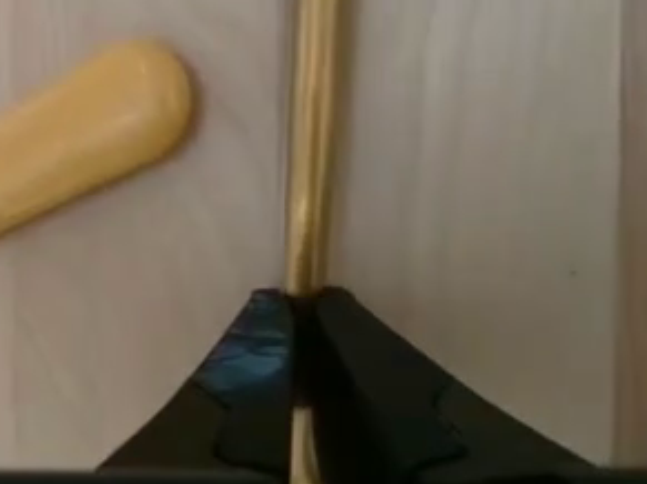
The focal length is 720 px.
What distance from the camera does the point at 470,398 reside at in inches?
2.92

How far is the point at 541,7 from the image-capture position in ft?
0.282

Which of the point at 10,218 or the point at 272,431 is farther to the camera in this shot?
the point at 10,218

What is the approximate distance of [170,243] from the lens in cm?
9.6

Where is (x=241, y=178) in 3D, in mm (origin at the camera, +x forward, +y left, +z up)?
(94, 11, 8)

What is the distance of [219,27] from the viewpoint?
93mm

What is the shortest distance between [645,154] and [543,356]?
0.026 m

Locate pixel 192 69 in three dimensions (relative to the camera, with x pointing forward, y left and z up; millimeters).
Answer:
(93, 18, 23)

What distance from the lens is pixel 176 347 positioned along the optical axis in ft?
0.317

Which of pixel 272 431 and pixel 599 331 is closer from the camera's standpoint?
pixel 272 431

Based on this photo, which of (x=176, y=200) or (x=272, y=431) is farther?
(x=176, y=200)

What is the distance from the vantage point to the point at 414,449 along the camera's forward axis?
0.210ft

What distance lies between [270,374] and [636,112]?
0.165ft

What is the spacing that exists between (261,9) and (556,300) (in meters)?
0.051

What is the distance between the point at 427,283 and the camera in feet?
0.296

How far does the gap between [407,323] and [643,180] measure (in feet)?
0.101

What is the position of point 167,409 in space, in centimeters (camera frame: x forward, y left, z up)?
(6.9, 1.5, -1.6)

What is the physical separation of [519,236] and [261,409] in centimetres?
3.9

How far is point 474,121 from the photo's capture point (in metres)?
0.088

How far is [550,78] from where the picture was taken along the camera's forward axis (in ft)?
0.284

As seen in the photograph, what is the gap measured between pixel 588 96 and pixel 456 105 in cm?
1.4
